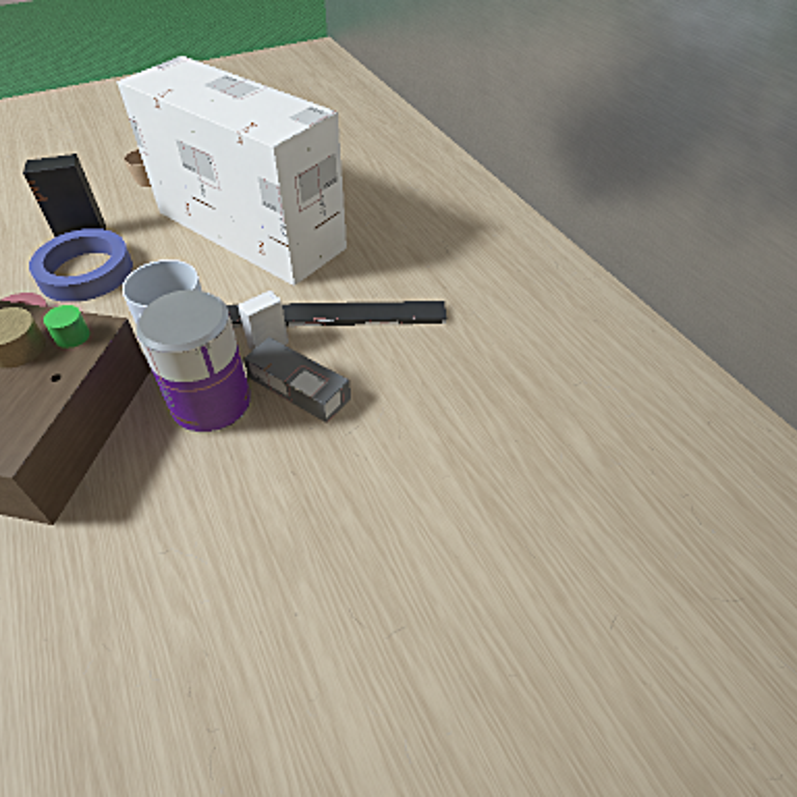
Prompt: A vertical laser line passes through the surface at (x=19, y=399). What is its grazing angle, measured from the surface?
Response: approx. 90 degrees

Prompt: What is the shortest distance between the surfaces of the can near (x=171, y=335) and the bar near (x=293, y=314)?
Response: approx. 0.068m

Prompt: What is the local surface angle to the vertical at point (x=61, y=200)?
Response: approx. 0 degrees

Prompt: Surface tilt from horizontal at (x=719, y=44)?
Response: approx. 90 degrees

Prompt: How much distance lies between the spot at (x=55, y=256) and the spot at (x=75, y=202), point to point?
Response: approx. 0.068m

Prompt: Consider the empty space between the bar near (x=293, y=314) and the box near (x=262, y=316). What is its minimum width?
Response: approx. 0.010m

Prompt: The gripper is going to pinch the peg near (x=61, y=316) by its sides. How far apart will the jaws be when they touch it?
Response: approx. 0.029m

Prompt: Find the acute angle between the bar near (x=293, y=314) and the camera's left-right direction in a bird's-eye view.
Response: approx. 2 degrees

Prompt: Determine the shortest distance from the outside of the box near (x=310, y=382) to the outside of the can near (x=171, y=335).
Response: approx. 0.007m

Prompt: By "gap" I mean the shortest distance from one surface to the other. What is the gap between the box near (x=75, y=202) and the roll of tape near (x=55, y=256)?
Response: approx. 0.013m

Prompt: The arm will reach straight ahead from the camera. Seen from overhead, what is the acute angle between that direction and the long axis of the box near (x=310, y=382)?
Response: approx. 56 degrees

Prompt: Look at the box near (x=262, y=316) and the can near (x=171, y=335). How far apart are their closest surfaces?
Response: approx. 0.032m

